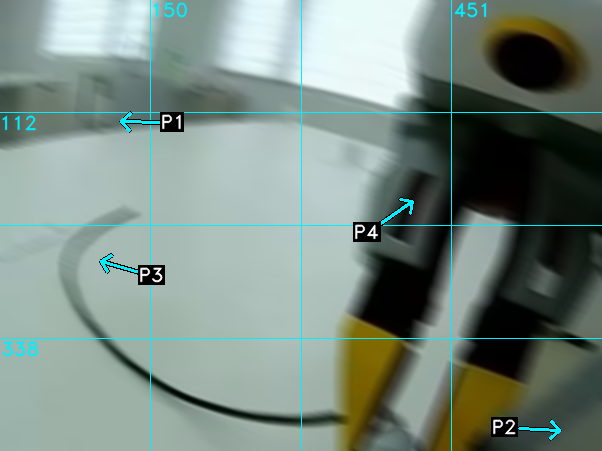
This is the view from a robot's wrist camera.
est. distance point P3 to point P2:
21.4 inches
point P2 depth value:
11.3 inches
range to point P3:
21.0 inches
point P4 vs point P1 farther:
Point P1
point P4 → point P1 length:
66.6 inches
